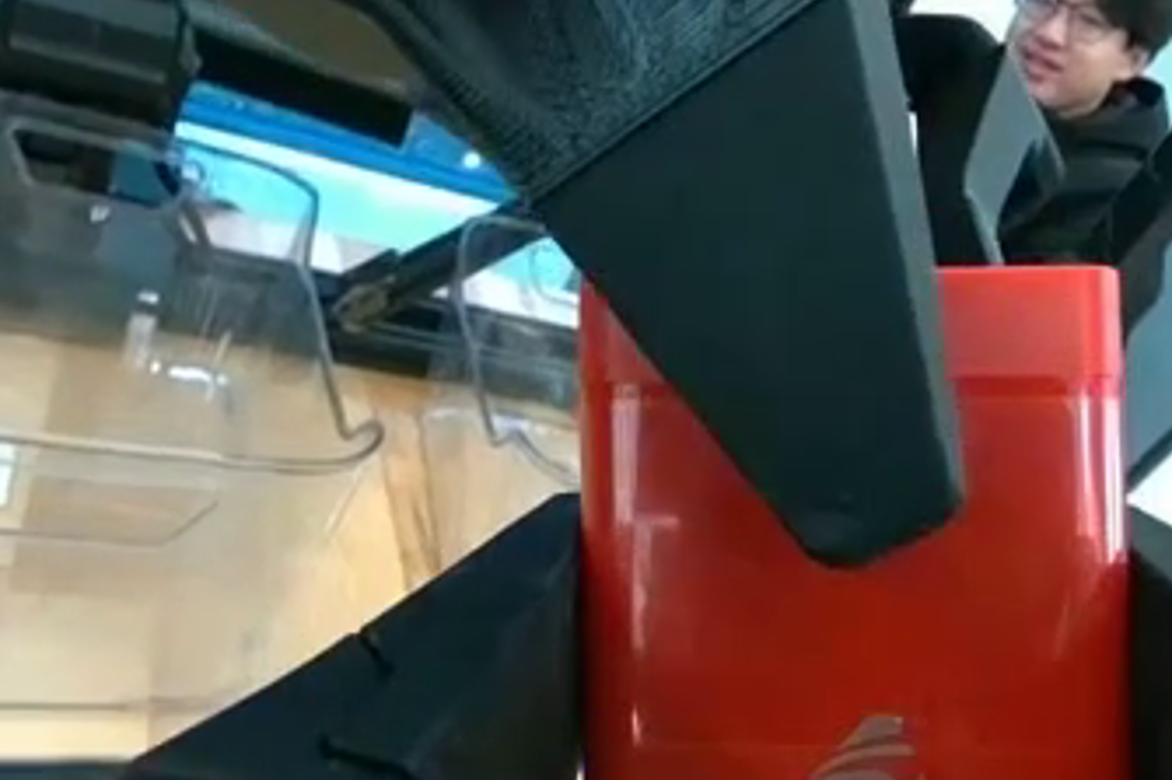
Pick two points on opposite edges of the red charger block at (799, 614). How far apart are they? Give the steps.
Actual size ≈ 4.2 cm
Endpoints: (585, 617), (1124, 611)
Size in pixels = √((1124 - 585)² + (617 - 611)²) = 539 px
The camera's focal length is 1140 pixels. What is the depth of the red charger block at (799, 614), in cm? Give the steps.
Depth = focal length · actual size / size in pixels = 1140 · 4.2 / 539 = 8.9 cm
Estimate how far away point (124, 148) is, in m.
0.50
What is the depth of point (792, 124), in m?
0.08
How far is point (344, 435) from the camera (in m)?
0.38
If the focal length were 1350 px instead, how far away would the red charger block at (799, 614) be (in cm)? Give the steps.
Depth = focal length · actual size / size in pixels = 1350 · 4.2 / 539 = 10.5 cm
